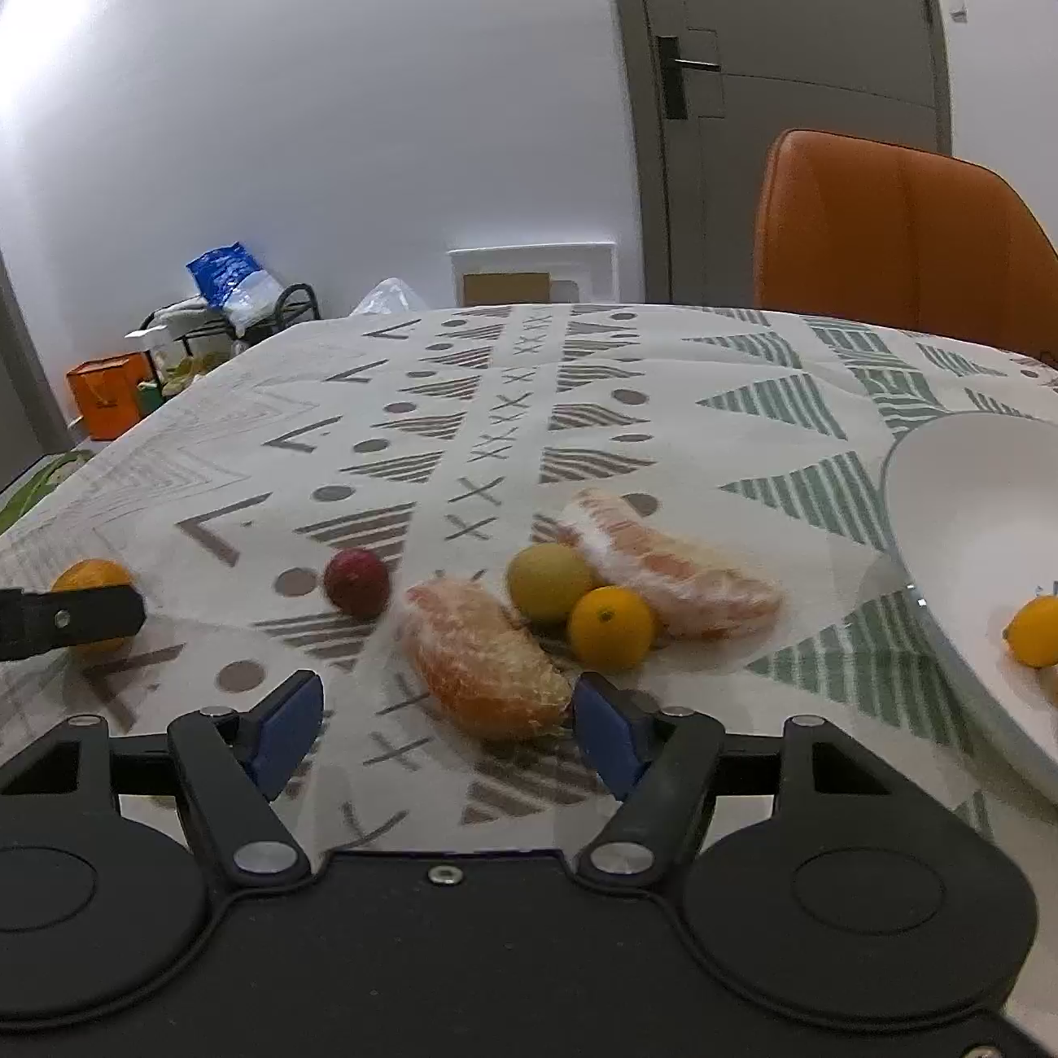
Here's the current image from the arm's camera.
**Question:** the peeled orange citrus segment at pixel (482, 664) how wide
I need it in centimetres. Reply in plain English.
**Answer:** Edge to edge, the peeled orange citrus segment at pixel (482, 664) spans 3.3 cm.

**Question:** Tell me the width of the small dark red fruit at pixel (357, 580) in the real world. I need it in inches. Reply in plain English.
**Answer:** Width-wise, the small dark red fruit at pixel (357, 580) comes in at 1.0 in.

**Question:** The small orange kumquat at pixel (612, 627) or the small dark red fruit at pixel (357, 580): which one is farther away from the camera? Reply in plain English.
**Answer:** Seen from the camera, of the small orange kumquat at pixel (612, 627) and the small dark red fruit at pixel (357, 580) the further one is the small dark red fruit.

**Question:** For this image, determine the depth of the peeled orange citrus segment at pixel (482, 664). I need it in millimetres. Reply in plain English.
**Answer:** From the lens, the peeled orange citrus segment at pixel (482, 664) is about 164 mm away.

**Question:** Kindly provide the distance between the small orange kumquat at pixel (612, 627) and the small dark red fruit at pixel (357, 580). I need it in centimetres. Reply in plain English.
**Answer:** Straight-line distance, the small orange kumquat at pixel (612, 627) to the small dark red fruit at pixel (357, 580): 8.4 cm.

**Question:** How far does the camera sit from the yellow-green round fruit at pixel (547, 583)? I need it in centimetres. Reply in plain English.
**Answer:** Seen from the camera, the yellow-green round fruit at pixel (547, 583) lies at a depth of 18.6 cm.

